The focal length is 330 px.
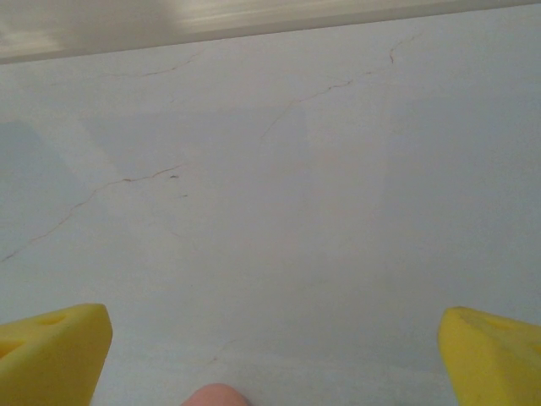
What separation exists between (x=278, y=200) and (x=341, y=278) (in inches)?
2.74

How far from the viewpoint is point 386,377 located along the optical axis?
146mm

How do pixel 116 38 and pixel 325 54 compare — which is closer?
pixel 325 54

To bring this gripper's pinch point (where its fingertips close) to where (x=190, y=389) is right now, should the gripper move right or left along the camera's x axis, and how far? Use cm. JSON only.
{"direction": "left", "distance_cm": 3.9}

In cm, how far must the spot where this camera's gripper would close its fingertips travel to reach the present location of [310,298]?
8.6

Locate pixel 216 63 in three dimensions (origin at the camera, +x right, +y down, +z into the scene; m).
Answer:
(-0.057, -0.153, 0.362)

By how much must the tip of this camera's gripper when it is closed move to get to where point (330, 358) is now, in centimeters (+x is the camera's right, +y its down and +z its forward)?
(2.8, 3.9, 6.1)

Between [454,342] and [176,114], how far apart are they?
290mm

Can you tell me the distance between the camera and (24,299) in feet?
0.693

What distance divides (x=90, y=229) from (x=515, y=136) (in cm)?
30.0

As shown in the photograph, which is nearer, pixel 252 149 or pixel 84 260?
pixel 84 260

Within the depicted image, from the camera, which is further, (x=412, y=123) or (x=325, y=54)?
(x=325, y=54)

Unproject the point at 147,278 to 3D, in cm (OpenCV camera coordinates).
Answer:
(-7.4, 4.6, 20.3)

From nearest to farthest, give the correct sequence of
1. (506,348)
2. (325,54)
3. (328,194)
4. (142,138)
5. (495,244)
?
1. (506,348)
2. (495,244)
3. (328,194)
4. (142,138)
5. (325,54)

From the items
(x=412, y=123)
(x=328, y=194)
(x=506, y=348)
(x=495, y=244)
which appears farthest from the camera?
(x=412, y=123)

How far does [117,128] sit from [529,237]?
0.328m

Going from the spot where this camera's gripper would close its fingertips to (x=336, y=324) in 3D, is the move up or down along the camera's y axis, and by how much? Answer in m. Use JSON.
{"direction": "down", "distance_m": 0.027}

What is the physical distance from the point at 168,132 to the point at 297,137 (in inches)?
4.70

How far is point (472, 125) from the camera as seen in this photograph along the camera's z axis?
23.1 centimetres

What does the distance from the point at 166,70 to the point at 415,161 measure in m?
0.290

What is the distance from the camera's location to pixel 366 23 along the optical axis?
353 mm

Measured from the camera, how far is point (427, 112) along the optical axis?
0.248m

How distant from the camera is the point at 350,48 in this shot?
0.327 m

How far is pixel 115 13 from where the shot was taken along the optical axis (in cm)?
43.2

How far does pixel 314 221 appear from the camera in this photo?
0.206m

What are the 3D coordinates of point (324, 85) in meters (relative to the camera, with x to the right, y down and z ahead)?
(0.049, -0.105, 0.296)

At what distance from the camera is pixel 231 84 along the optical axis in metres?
0.328
